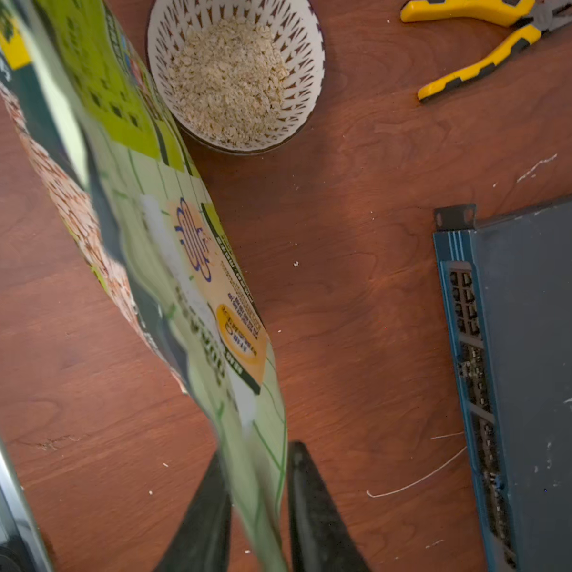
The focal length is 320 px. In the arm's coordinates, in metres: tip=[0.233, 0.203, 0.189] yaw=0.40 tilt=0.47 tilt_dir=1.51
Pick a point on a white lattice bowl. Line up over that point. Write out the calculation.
White lattice bowl: pixel (303, 60)
Going straight down, the gripper lands at: (218, 334)
Gap right in the picture ≈ 0.056 m
Gap up in the picture ≈ 0.191 m
Picture right, in the arm's axes = (cos(yaw), sin(yaw)) = (cos(0.40), sin(0.40)) = (0.921, 0.389)
Picture up, in the arm's axes = (-sin(yaw), cos(yaw)) = (-0.389, 0.921)
Move = gap right × picture right + gap up × picture up = 0.056 × (0.921, 0.389) + 0.191 × (-0.389, 0.921) = (-0.023, 0.198) m
Target = tip + move = (0.233, 0.203) + (-0.023, 0.198) = (0.210, 0.401) m
Distance to move = √((-0.023)² + 0.198²) = 0.199 m
Lined up to begin with (within 0.02 m)? 0.199 ≥ 0.02, so no
